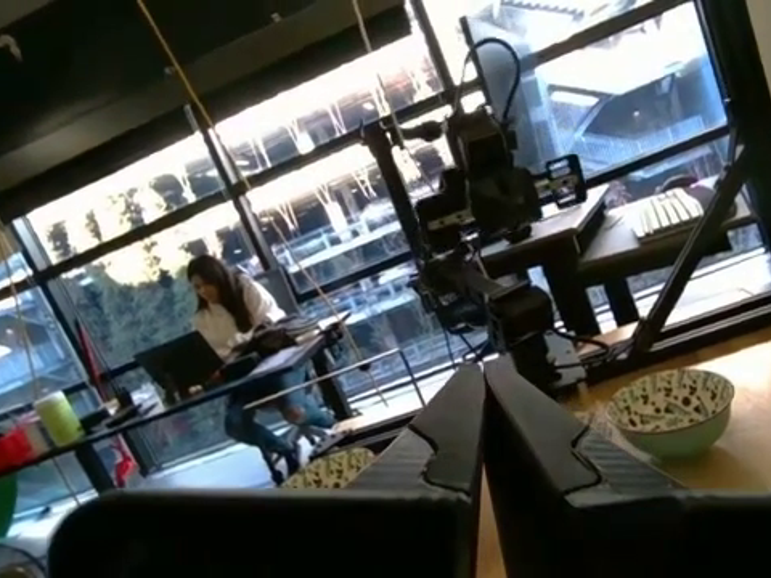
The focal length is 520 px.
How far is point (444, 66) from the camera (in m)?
3.02
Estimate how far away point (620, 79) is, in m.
3.02
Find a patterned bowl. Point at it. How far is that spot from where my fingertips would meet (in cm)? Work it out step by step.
Where the fingertips would meet: pixel (485, 385), depth ≈ 11.0 cm
Patterned bowl: pixel (669, 410), depth ≈ 56.4 cm
Ahead = object depth - fingertip depth = 56.4 - 11.0 = 45.4 cm
Right of the fingertips ≈ 24.3 cm
Down from the fingertips ≈ 10.7 cm
Total distance = √(ahead² + right² + down²) = √(45.4² + 24.3² + 10.7²) = 52.6 cm
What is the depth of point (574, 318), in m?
1.19
